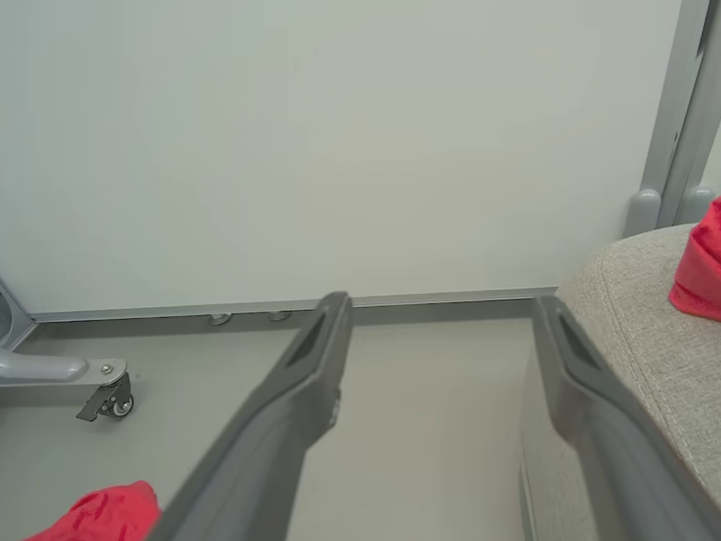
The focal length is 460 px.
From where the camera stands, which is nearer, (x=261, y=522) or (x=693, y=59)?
(x=261, y=522)

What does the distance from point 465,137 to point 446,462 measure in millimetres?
399

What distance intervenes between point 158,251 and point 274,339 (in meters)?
0.222

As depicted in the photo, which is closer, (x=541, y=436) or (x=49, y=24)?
(x=541, y=436)

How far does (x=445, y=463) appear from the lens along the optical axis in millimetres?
548

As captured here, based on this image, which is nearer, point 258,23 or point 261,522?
point 261,522

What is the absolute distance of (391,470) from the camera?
1.820 ft

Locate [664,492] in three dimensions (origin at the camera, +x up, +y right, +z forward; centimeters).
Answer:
(-3.0, 4.1, 5.6)

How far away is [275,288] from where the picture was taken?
0.717 m

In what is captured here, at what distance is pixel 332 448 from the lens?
59.7 centimetres

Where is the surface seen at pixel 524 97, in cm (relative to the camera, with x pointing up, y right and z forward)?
(19.9, 18.8, 50.0)

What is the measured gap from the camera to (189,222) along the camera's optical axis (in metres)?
0.659

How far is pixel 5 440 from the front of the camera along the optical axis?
2.318ft

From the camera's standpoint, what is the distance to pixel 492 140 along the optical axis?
53.4 cm

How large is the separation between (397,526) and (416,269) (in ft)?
1.092

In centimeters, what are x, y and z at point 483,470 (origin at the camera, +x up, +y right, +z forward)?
(-24.1, 14.8, 53.0)

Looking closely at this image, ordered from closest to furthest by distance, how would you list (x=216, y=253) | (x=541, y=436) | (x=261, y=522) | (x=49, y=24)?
(x=261, y=522) → (x=541, y=436) → (x=49, y=24) → (x=216, y=253)

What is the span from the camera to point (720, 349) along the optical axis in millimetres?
211

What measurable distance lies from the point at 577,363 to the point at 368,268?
0.594 m

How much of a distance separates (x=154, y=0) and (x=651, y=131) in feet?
1.876

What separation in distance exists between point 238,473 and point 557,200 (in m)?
0.586

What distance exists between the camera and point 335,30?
0.488 meters

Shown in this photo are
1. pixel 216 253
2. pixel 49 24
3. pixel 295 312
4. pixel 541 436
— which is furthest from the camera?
pixel 295 312
